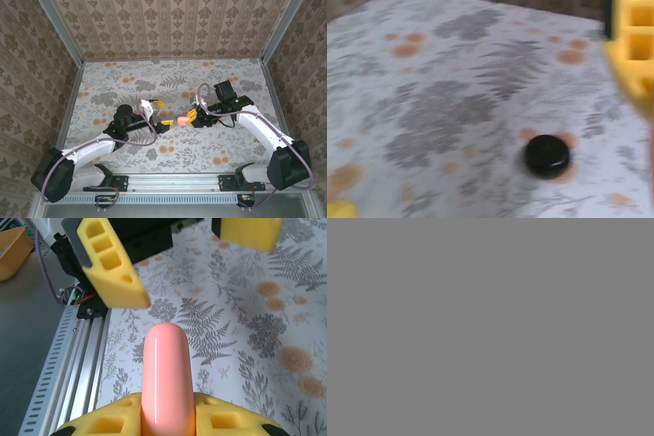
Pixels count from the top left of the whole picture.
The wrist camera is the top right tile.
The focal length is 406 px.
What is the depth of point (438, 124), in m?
0.451
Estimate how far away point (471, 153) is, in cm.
41.3
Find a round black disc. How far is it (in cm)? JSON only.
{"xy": [548, 156], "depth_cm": 38.6}
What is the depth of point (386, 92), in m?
0.500
